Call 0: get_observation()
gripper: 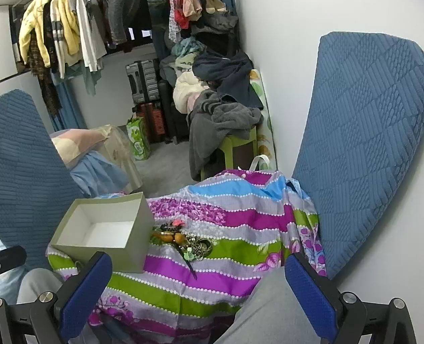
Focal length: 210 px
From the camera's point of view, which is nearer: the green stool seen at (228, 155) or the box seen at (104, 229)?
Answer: the box
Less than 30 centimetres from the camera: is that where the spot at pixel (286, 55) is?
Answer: no
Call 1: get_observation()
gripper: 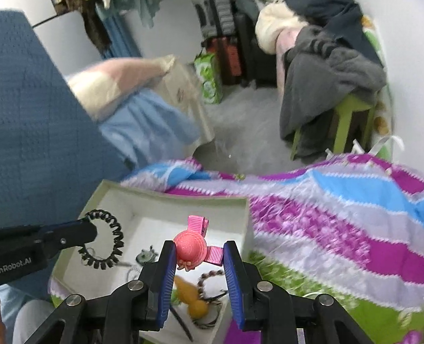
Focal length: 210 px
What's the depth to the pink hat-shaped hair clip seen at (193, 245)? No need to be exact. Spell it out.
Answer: twelve centimetres
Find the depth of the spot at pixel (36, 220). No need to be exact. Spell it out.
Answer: twenty-four centimetres
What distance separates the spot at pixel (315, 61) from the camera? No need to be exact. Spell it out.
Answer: fifty-six centimetres
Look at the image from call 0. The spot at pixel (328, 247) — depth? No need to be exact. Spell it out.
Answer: thirty-nine centimetres
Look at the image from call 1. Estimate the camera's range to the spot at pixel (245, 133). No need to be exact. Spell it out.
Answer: one hundred seventeen centimetres
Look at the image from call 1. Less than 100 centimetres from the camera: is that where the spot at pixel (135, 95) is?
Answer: yes
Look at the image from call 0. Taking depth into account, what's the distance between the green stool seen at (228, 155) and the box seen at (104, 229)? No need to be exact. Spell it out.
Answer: sixty-six centimetres
